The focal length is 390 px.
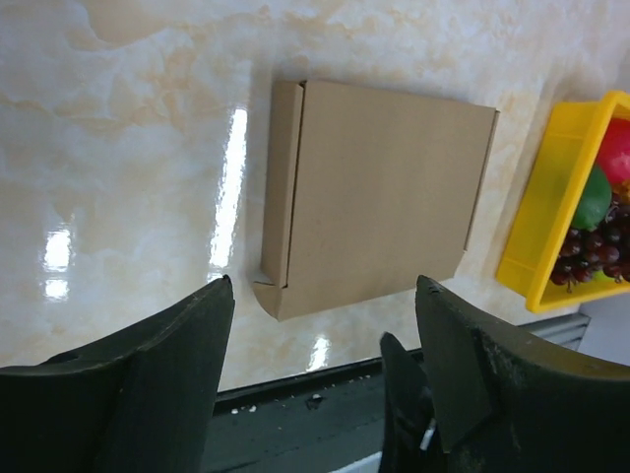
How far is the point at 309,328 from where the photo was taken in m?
0.332

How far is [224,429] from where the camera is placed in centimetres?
31.4

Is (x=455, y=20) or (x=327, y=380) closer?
(x=455, y=20)

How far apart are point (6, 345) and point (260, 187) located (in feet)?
0.554

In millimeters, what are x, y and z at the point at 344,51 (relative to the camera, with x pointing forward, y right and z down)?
(261, 16, -126)

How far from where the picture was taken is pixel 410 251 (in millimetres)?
321

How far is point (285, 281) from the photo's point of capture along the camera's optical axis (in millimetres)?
260

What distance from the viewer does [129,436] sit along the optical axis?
0.072 meters

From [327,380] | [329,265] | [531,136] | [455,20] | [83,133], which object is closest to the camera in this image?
[83,133]

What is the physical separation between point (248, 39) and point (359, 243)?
15.3 centimetres

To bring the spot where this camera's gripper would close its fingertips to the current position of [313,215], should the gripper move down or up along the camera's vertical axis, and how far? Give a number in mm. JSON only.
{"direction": "up", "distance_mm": 33}

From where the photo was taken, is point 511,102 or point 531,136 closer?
point 511,102

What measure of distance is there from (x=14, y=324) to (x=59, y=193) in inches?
3.03

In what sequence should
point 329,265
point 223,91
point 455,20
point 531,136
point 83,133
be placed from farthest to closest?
1. point 531,136
2. point 455,20
3. point 329,265
4. point 223,91
5. point 83,133

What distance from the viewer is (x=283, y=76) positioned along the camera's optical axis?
24.3 centimetres

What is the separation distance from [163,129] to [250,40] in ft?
0.239

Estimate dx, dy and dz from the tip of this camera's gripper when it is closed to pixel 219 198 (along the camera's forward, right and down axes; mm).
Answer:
(98, -66, -44)

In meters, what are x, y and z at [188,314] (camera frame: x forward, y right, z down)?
(0.104, -0.036, 0.021)

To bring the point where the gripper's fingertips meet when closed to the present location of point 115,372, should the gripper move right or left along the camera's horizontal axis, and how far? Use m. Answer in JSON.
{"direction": "left", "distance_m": 0.037}

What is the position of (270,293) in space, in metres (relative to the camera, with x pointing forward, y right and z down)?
(0.266, -0.034, 0.039)

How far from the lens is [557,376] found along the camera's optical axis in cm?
5.8

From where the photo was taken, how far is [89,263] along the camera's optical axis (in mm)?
217

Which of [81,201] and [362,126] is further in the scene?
[362,126]

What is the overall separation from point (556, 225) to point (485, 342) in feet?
1.291

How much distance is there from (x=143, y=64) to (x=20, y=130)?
66 millimetres

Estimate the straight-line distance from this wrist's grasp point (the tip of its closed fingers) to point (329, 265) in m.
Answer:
0.126

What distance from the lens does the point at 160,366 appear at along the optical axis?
0.085 m
